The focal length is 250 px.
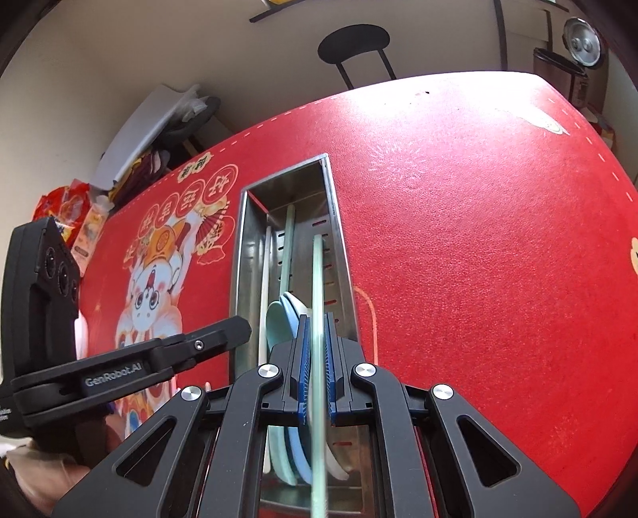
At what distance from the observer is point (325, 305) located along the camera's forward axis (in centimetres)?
19.3

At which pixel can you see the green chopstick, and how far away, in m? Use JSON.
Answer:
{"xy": [317, 287], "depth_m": 0.142}

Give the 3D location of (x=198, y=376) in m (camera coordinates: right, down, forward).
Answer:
(-0.119, 0.114, 0.215)

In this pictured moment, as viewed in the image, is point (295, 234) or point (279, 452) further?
point (295, 234)

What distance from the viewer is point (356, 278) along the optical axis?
0.635 feet

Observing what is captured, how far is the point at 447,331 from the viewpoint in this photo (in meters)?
0.15

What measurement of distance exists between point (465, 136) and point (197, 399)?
307 millimetres

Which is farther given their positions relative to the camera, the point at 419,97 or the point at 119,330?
the point at 119,330

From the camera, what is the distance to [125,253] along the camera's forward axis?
42.0cm

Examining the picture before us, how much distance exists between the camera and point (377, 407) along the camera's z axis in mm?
61

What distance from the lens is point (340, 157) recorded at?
0.857 ft

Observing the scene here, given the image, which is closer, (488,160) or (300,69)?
(488,160)

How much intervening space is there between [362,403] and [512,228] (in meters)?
0.18

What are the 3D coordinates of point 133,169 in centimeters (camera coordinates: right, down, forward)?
(-63.8, -33.9, 64.6)

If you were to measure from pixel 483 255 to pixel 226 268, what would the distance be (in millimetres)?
247

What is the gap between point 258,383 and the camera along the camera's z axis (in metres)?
0.07

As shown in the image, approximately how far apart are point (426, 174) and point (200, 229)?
0.29 metres

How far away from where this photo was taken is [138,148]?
655 mm
